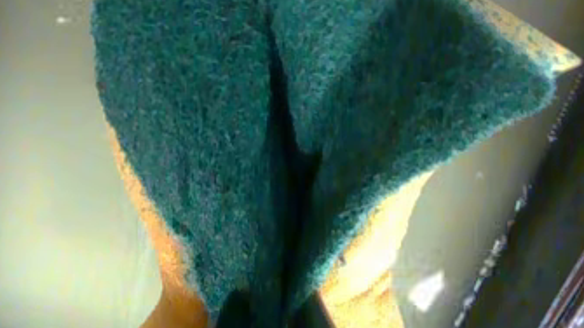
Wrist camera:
> Can you tell if the point at (x=581, y=129) is closer to the camera than the point at (x=265, y=110)?
nope
> how far away is the point at (x=466, y=283) from the point at (x=448, y=65)
Reply in plain English.
Around 146 mm, point to point.
> What's the distance from my viewpoint to the point at (x=330, y=189)? Reply in plain English.
That's 93 mm.
> how far away is the point at (x=448, y=65) from the camera in this shot
Reply in plain English.
83 mm or so.
> How far does the point at (x=49, y=239) lie from the point of view of this shot? Reply in plain English.
188 mm from the camera.
> Tell me if the point at (x=457, y=173) is beyond 100 mm from the camera.
yep
> From this vantage point, how far off is the point at (x=466, y=283)? Reply in plain English.
Looks like 211 mm.
> Tell me the distance between the point at (x=265, y=110) and the point at (x=330, y=189). Reply in plain English.
Roughly 17 mm in a straight line.
